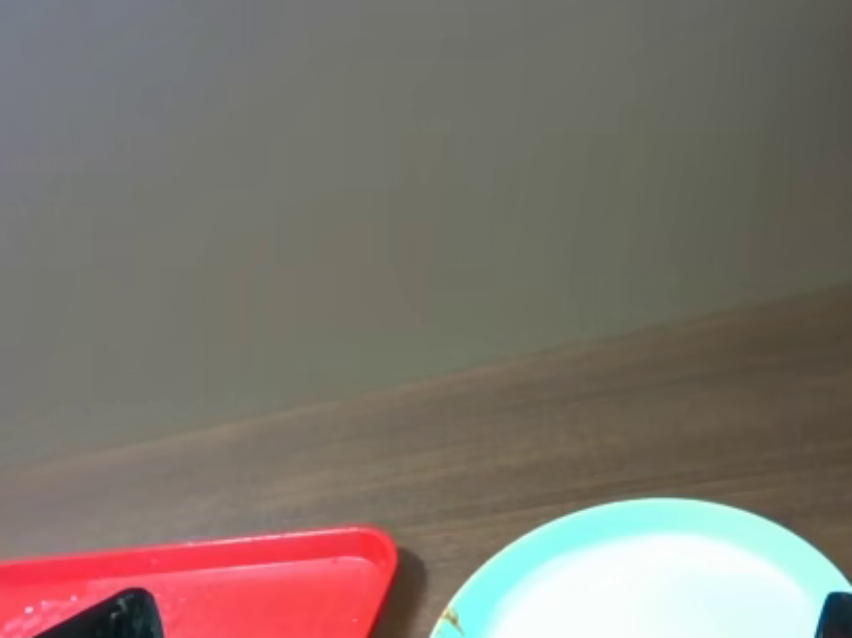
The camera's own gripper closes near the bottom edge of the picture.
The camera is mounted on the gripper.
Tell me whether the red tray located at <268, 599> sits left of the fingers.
yes
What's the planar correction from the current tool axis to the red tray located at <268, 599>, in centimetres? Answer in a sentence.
To center the red tray located at <268, 599> on the tool axis, the gripper moves 13.5 cm to the left and 22.4 cm down.
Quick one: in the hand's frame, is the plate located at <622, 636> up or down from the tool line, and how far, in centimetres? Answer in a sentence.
The up/down move of the end effector in its own frame that lines it up with the plate located at <622, 636> is 16.6 cm down.
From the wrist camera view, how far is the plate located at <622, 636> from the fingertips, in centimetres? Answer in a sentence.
Right now, the plate located at <622, 636> is 23.9 cm from the gripper tips.
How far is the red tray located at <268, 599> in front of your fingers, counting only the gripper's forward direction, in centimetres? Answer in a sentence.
In the gripper's forward direction, the gap from the tips to the red tray located at <268, 599> measures 24.4 cm.
